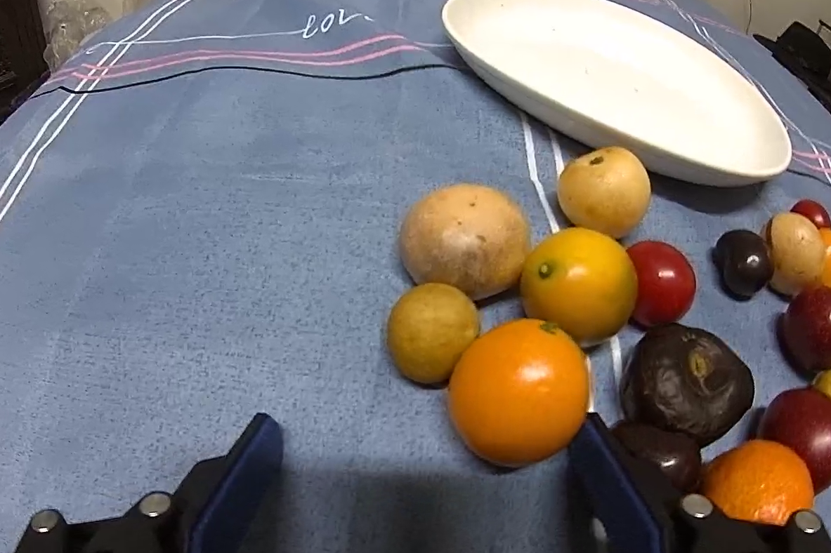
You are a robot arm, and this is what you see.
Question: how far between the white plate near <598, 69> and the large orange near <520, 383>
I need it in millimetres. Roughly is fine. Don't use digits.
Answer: Two hundred sixty-nine millimetres.

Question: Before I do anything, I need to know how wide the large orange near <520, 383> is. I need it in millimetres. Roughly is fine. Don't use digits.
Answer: Thirty-eight millimetres.

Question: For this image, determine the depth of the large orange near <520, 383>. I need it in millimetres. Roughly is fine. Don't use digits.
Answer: Ninety-eight millimetres.

